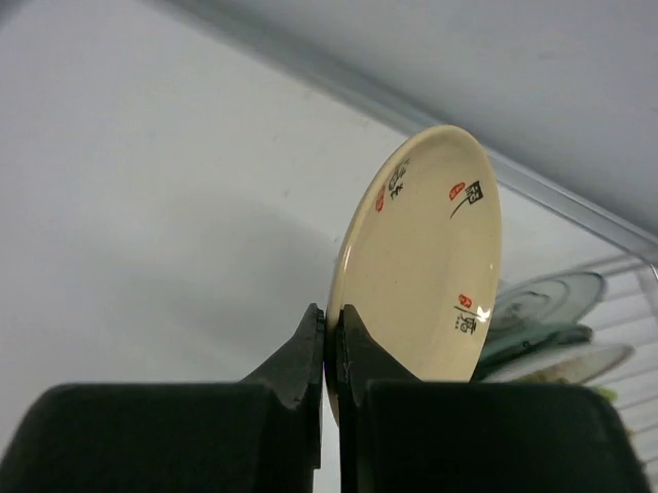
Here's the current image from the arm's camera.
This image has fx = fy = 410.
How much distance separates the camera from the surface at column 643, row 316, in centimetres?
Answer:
50.9 cm
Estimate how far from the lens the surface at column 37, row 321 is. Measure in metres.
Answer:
0.430 m
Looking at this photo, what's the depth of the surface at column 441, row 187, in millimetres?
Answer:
192 mm
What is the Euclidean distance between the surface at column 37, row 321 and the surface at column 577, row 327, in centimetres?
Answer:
54.6 cm
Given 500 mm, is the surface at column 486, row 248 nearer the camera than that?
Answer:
Yes
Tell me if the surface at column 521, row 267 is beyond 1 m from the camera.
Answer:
No
